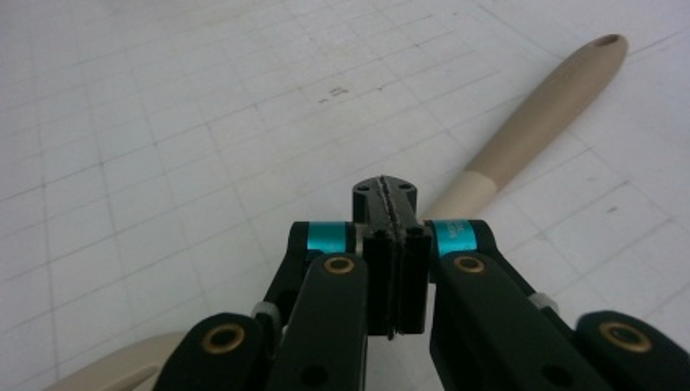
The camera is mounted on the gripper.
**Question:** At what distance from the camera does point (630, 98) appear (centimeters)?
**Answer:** Its depth is about 16.9 centimeters.

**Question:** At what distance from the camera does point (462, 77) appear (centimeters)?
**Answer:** Its depth is about 17.9 centimeters.

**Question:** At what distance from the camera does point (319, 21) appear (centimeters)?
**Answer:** Its depth is about 20.8 centimeters.

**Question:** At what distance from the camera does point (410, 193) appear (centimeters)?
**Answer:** Its depth is about 8.6 centimeters.

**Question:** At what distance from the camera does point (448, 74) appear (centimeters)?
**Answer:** Its depth is about 18.1 centimeters.

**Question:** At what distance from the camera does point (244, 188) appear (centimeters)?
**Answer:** Its depth is about 14.6 centimeters.

